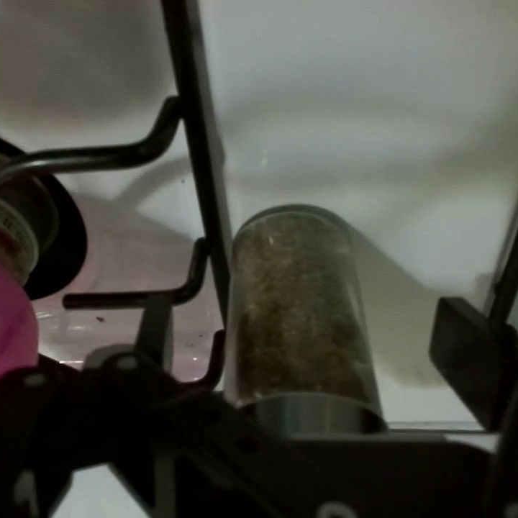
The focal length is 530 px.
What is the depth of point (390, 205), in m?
0.186
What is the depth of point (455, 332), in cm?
14.6
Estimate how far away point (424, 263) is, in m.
0.203
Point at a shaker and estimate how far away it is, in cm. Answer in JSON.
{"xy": [299, 310], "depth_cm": 14.7}
